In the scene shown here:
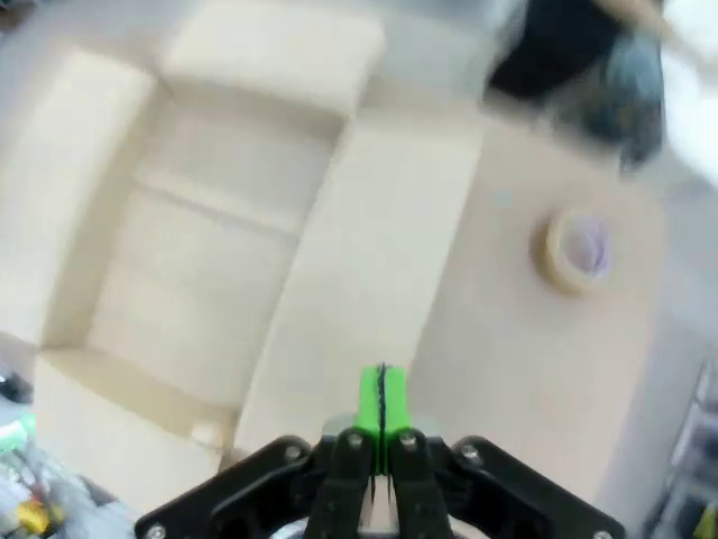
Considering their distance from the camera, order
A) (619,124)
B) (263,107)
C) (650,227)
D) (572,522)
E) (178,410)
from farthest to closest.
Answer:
1. (619,124)
2. (650,227)
3. (263,107)
4. (178,410)
5. (572,522)

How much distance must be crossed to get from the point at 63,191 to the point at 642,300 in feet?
2.408

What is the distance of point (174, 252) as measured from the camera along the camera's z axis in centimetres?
44.8

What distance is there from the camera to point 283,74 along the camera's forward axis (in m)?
0.366

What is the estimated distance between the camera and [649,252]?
0.467 m

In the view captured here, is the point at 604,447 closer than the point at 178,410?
No

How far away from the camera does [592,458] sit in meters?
0.436

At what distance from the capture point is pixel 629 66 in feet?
3.737

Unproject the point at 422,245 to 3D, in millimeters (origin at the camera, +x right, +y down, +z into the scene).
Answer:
(51, -27, 319)

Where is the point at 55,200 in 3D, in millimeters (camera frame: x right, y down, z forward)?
(-330, -85, 341)

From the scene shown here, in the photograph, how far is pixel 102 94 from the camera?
355 mm

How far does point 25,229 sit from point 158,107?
8.68 inches

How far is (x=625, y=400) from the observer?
1.456 ft

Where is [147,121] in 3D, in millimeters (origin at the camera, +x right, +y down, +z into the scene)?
(-259, -192, 417)

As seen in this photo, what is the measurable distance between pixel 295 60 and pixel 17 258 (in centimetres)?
37.2

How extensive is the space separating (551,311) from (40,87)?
87.6 centimetres

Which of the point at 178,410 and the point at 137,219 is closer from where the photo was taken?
the point at 178,410

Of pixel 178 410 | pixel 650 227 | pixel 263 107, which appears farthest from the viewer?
pixel 650 227

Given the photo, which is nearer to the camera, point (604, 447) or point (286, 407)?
point (286, 407)

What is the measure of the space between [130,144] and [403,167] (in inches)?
12.67

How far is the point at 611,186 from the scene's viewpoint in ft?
1.560

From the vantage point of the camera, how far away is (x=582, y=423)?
0.440m

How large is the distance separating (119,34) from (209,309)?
497 millimetres
